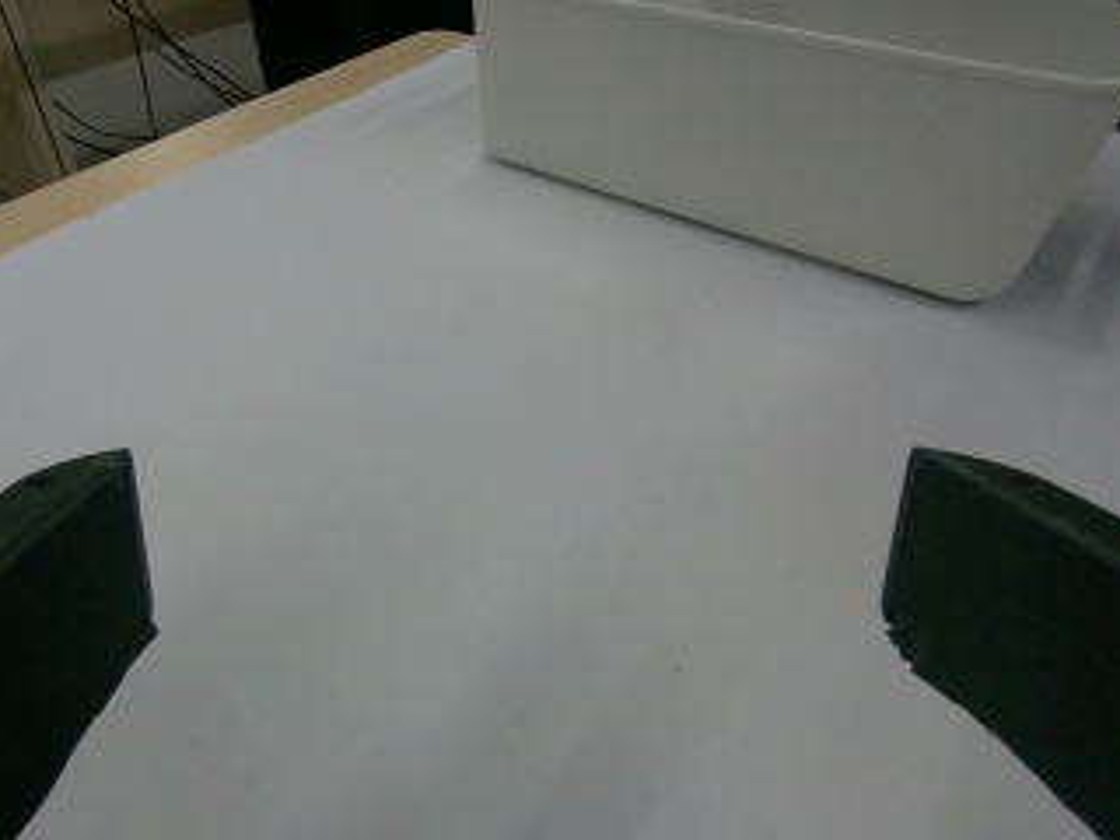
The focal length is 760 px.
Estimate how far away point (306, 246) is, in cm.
36.7
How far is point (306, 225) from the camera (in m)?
0.383
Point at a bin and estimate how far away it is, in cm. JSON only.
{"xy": [799, 159], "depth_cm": 31.8}
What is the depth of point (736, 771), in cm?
18.3
